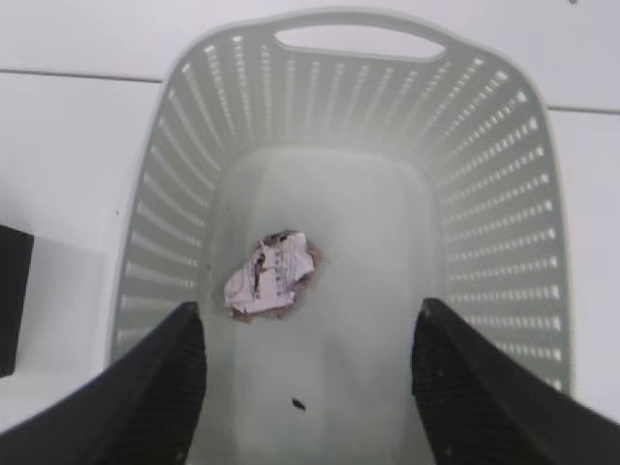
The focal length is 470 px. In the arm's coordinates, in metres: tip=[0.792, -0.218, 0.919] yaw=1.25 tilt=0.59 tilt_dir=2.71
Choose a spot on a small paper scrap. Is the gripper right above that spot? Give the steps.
Small paper scrap: pixel (278, 266)
Going straight down, the gripper lands at: (287, 301)
Error right in the image: about -0.004 m
Error up in the image: about 0.016 m
Image right, in the arm's axes = (cos(yaw), sin(yaw)) = (cos(1.25), sin(1.25)) = (0.315, 0.949)
Image up, in the arm's axes = (-sin(yaw), cos(yaw)) = (-0.949, 0.315)
Move = error right * image right + error up * image up = -0.004 * (0.315, 0.949) + 0.016 * (-0.949, 0.315) = (-0.016, 0.001) m
Target = tip + move = (0.792, -0.218) + (-0.016, 0.001) = (0.776, -0.217) m
Length of the move = sqrt((-0.016)^2 + 0.001^2) = 0.016 m
Lined up (within 0.02 m)? 0.016 < 0.02, so yes
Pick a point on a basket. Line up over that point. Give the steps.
Basket: pixel (412, 167)
Going straight down, the gripper lands at: (287, 301)
Error right in the image: about 0.072 m
Error up in the image: about 0.073 m
Image right, in the arm's axes = (cos(yaw), sin(yaw)) = (cos(1.25), sin(1.25)) = (0.315, 0.949)
Image up, in the arm's axes = (-sin(yaw), cos(yaw)) = (-0.949, 0.315)
Move = error right * image right + error up * image up = 0.072 * (0.315, 0.949) + 0.073 * (-0.949, 0.315) = (-0.047, 0.091) m
Target = tip + move = (0.792, -0.218) + (-0.047, 0.091) = (0.745, -0.127) m
Length of the move = sqrt((-0.047)^2 + 0.091^2) = 0.102 m
Lined up to begin with (within 0.02 m)? 0.102 >= 0.02, so no
